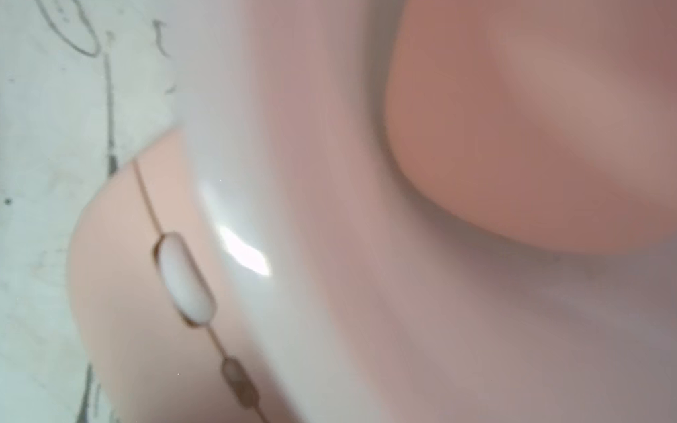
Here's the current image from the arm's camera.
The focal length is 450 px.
Operator: the depth at point column 51, row 307?
Robot: About 104 mm
Operator: the depth at point column 70, row 352?
Robot: About 106 mm
Operator: the depth at point column 10, row 205?
Robot: About 102 mm
Operator: the depth at point column 15, row 131?
Robot: About 99 mm
Operator: the depth at point column 155, row 401?
Robot: About 83 mm
Operator: the depth at point column 36, row 416?
Robot: About 109 mm
